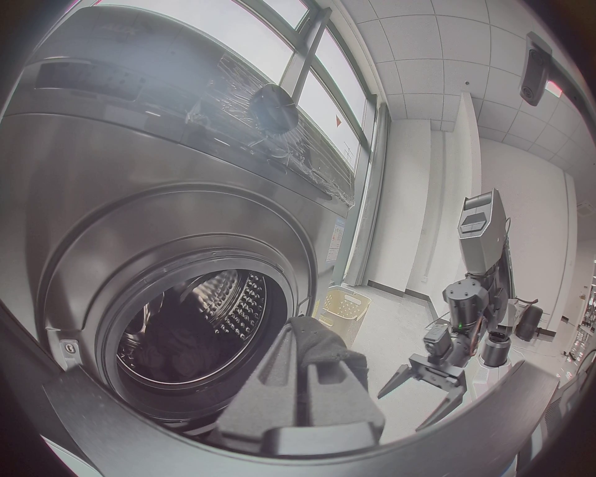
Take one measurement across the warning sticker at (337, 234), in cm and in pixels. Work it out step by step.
True size ≈ 10.8 cm
Edges: (331, 261), (342, 217)
Size in pixels = √((342 - 331)² + (261 - 217)²) = 45 px
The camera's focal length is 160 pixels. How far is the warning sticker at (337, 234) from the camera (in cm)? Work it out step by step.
Distance = focal length × true size / size in pixels = 160 × 10.8 / 45 = 38.4 cm
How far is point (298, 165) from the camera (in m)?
0.206
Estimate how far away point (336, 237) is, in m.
0.375
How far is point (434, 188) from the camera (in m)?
1.893
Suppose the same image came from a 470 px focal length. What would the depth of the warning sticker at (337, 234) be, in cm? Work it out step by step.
Distance = focal length × true size / size in pixels = 470 × 10.8 / 45 = 112.8 cm
